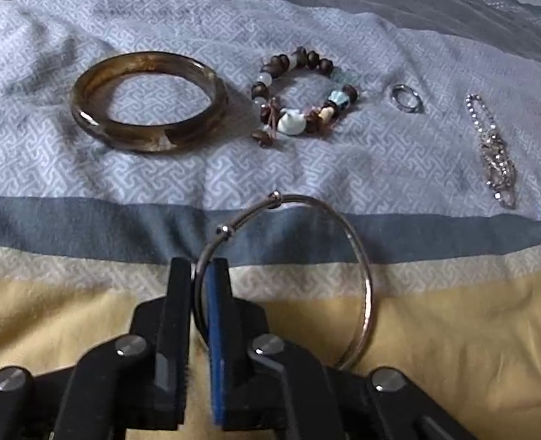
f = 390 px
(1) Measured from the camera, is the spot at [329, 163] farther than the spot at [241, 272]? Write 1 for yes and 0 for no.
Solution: 1
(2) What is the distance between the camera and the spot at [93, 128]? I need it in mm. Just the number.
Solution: 152
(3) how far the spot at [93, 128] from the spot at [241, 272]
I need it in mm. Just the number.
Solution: 88
